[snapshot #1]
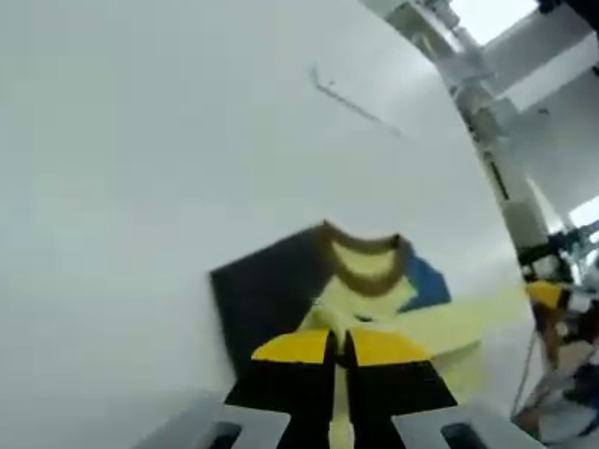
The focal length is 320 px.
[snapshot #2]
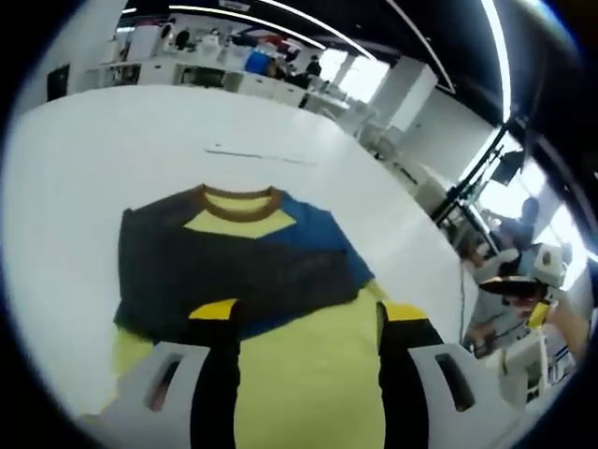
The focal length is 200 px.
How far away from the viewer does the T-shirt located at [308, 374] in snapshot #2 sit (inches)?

6.2 in

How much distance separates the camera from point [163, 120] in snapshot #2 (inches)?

14.2 in

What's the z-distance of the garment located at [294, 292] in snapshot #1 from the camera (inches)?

10.2 in

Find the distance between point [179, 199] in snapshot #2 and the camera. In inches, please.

9.3 in

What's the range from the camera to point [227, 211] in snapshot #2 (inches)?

10.4 in

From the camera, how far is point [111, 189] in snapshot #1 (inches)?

7.8 in

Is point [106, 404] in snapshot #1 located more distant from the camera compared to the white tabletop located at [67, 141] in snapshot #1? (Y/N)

N

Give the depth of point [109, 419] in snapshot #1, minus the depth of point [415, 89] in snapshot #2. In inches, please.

-114.4 in

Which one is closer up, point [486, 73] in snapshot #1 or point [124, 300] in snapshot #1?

Point [124, 300] in snapshot #1

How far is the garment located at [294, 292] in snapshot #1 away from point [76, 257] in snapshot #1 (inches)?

6.6 in

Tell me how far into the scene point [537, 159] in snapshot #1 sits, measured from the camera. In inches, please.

154.0 in

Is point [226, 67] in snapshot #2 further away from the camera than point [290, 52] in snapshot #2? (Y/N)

N

